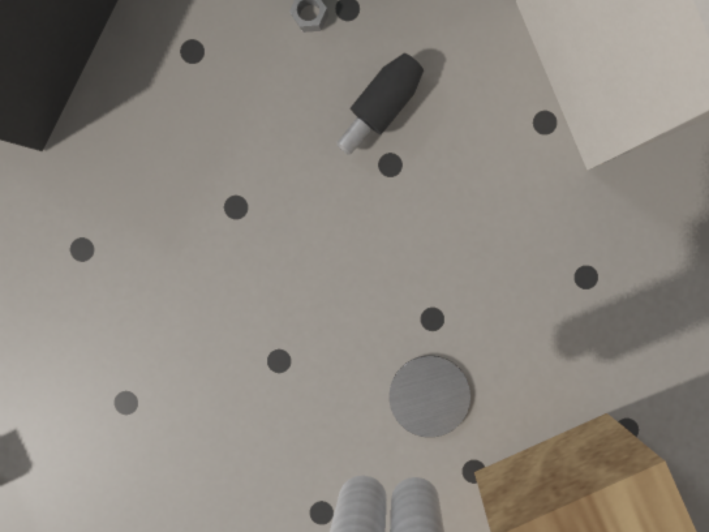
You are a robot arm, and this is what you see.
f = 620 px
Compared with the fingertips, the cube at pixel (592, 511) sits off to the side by 5 centimeters to the right.
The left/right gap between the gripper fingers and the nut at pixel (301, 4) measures 3 centimeters to the left.
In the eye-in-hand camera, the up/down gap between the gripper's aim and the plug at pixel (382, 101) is 10 centimeters up.
